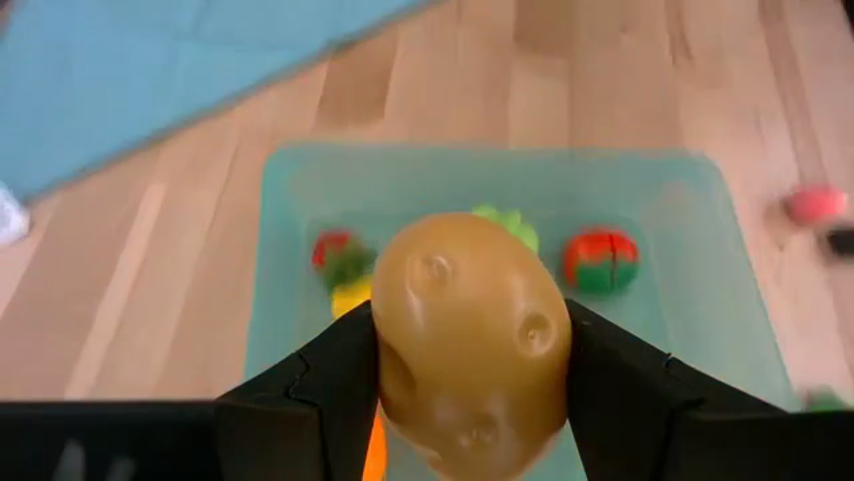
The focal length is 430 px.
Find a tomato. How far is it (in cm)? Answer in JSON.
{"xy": [598, 259], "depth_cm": 24.2}
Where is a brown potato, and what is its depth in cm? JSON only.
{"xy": [466, 341], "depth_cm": 7.9}
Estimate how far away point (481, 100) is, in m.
0.325
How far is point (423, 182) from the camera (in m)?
0.257
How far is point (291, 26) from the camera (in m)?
0.326
